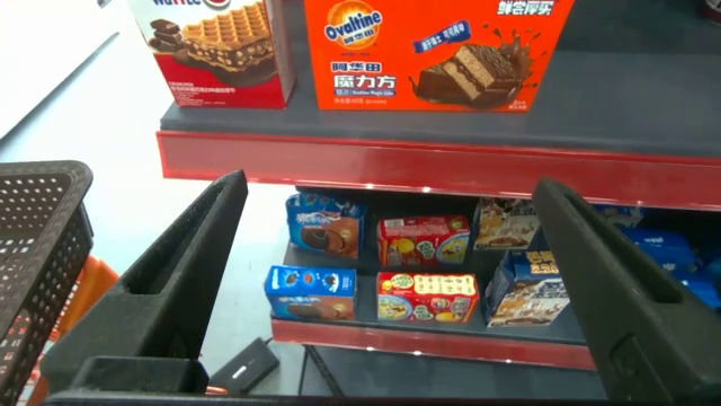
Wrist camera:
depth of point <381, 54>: 24.7cm
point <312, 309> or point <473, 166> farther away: point <312, 309>
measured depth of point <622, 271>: 8.6cm
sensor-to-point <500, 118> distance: 26.5cm
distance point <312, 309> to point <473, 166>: 33.8cm
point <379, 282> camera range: 50.4cm
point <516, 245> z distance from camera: 60.8cm
